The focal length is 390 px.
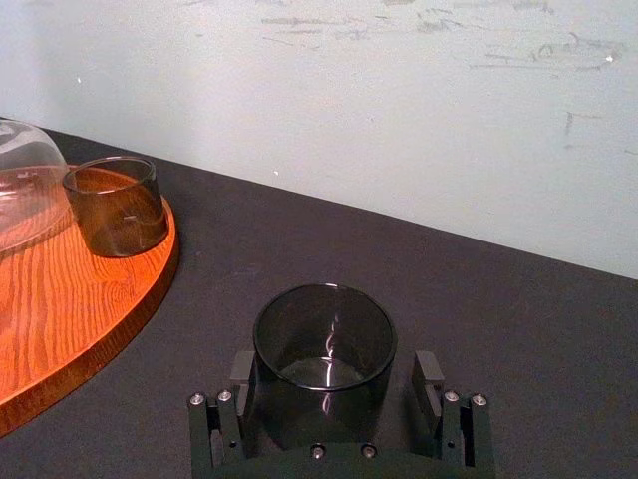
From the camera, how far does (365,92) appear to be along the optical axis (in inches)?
13.48

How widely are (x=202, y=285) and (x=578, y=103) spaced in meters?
0.303

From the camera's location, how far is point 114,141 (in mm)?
523

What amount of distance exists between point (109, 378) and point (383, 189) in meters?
0.273

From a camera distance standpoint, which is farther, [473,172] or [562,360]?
[473,172]

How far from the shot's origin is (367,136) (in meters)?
0.361

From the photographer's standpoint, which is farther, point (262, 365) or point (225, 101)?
point (225, 101)

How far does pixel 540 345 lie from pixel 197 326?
220mm

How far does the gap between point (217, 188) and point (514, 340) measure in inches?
12.51

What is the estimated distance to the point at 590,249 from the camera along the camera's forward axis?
32.2 cm

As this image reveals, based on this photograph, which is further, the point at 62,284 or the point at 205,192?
the point at 205,192

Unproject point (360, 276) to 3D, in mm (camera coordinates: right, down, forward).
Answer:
(30, 24, 302)

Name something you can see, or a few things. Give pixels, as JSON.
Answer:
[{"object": "glass", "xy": [325, 340]}]

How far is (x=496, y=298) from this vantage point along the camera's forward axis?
0.284m

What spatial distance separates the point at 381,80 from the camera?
332mm

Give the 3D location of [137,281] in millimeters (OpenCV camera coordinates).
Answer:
(-134, 26, 286)

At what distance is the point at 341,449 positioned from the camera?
12.2 centimetres

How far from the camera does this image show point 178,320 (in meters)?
0.260
